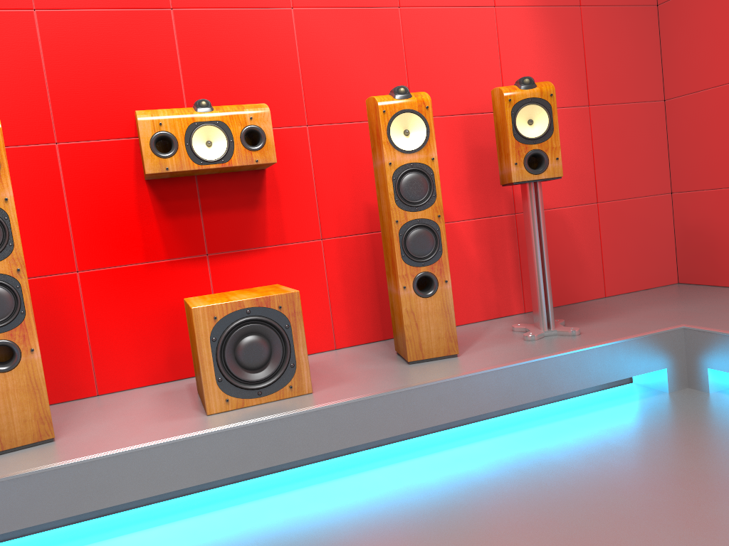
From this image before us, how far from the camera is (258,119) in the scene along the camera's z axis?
2.45 metres

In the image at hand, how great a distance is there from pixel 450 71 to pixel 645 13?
47.8 inches

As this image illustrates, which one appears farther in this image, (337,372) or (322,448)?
(337,372)

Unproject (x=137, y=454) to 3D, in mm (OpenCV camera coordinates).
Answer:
(-654, 524, 1820)

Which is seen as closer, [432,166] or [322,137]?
[432,166]

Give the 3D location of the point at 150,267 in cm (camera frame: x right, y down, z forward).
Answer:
(-87, -2, 256)

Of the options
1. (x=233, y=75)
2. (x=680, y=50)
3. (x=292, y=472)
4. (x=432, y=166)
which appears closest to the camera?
(x=292, y=472)

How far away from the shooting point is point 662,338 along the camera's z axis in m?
2.46

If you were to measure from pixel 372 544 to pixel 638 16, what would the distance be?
3015mm

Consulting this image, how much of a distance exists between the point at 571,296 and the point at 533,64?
119 centimetres

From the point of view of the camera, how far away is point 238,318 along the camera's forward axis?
6.81 ft

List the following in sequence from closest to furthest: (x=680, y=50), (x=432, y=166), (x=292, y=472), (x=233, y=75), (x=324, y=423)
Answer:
(x=324, y=423), (x=292, y=472), (x=432, y=166), (x=233, y=75), (x=680, y=50)

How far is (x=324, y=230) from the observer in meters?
2.80

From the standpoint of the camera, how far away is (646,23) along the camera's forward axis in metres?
3.34

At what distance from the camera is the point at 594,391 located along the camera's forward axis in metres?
2.61

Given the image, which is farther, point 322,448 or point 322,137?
point 322,137

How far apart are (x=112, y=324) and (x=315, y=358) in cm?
83

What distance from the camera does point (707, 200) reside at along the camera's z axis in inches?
128

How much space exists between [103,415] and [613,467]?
1.70m

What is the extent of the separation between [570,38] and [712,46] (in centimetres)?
68

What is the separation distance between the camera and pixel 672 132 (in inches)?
133

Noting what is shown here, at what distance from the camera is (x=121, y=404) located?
234cm

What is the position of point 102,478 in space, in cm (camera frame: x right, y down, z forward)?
(-74, 58, 179)
